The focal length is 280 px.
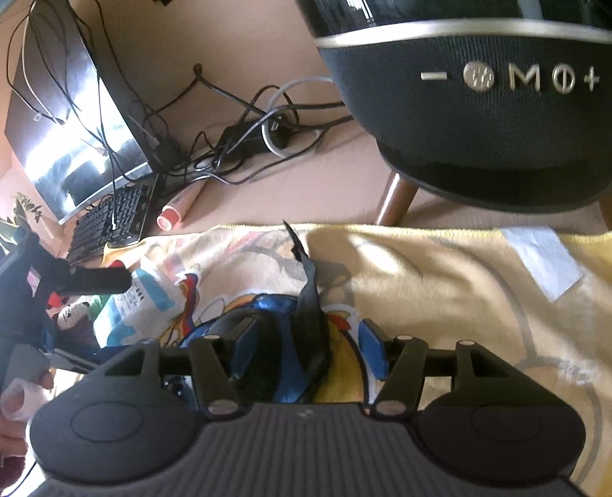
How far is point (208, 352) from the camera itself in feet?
0.272

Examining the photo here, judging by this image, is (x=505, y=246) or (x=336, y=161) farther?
(x=336, y=161)

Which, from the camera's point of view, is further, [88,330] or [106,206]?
[106,206]

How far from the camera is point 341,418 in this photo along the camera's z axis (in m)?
0.050

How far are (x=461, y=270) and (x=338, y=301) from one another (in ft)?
0.272

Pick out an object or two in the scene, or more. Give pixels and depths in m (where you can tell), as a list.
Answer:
- tan worktop (306,191): 0.293 m
- yellow cartoon-print towel (439,290): 0.158 m
- pink-capped tube (172,215): 0.365 m
- container (268,343)
- keyboard (106,218): 0.473 m
- monitor (65,127)

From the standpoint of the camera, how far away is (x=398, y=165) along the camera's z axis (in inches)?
6.40

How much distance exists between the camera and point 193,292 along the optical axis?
0.867 ft

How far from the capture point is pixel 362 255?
0.201 meters

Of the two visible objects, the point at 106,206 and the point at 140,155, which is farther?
the point at 106,206

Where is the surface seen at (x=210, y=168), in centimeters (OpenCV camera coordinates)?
(-14.8, -13.6, 41.5)

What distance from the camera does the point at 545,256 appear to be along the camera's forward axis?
13.0 centimetres

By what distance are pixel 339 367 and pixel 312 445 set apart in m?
0.122

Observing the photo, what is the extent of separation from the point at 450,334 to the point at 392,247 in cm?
7.4

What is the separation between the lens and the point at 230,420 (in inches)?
1.91

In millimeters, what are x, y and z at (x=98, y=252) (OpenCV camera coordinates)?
(-419, -6, 468)

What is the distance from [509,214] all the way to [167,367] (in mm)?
219

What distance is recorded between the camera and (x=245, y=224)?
0.301 metres
